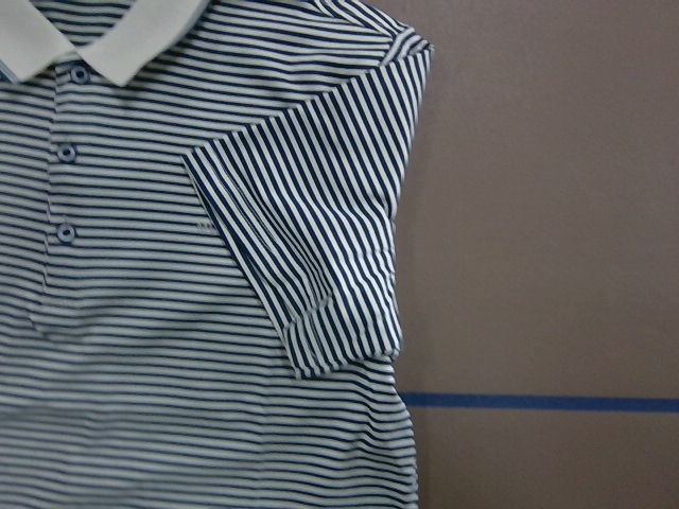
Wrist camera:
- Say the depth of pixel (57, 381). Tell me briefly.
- About 30.6 centimetres.
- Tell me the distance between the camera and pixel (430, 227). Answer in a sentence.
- Pixel (430, 227) sits about 32.2 centimetres away.
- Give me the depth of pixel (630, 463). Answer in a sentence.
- Its depth is about 33.1 centimetres.
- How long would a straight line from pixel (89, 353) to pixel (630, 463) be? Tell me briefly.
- Around 36.3 centimetres, point to point.
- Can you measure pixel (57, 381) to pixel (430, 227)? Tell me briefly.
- Estimated: 25.5 centimetres.
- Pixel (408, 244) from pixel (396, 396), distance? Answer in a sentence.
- That's roughly 9.7 centimetres.
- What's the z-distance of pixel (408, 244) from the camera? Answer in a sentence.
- It's about 32.2 centimetres away.
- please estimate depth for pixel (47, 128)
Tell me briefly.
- Estimated at 30.5 centimetres.
